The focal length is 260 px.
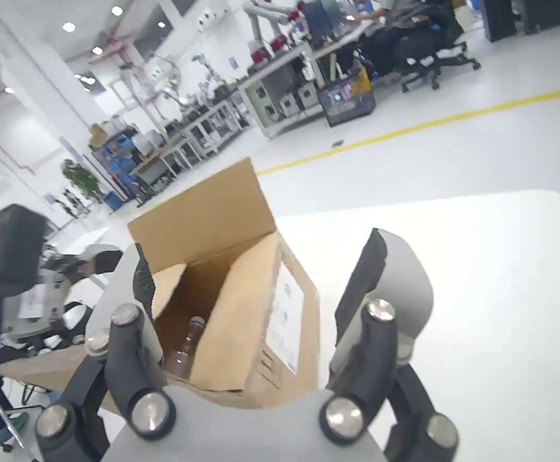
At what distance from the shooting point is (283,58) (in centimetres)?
313.1

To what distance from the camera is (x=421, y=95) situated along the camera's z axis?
2449 mm

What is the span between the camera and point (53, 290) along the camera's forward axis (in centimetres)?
23.8

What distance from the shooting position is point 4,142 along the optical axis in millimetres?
5001

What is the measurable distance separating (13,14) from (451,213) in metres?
6.945

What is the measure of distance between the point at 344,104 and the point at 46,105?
17.274 ft

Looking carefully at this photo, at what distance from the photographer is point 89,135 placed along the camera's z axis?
4831 millimetres

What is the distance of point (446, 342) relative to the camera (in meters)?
0.318

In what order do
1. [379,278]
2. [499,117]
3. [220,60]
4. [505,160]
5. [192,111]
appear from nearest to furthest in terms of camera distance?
[379,278], [505,160], [499,117], [192,111], [220,60]

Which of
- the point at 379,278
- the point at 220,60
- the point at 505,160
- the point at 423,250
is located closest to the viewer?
the point at 379,278

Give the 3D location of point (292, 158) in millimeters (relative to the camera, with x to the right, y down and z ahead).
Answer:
(125, -803, 2863)

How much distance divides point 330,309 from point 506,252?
0.261 m

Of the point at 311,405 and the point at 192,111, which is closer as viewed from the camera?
the point at 311,405

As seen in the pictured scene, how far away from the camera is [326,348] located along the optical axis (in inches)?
15.08

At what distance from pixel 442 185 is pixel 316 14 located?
240.1 cm

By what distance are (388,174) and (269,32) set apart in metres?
3.340

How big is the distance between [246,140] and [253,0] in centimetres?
202.7

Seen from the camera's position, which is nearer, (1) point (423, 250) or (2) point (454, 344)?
(2) point (454, 344)

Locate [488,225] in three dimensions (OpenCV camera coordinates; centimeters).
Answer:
(32.2, -0.8, 40.7)

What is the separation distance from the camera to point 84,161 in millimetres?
4838

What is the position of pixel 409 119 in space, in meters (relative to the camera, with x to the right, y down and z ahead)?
(1.068, -0.924, 2.188)

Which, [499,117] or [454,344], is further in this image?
[499,117]

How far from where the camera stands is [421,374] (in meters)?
0.305
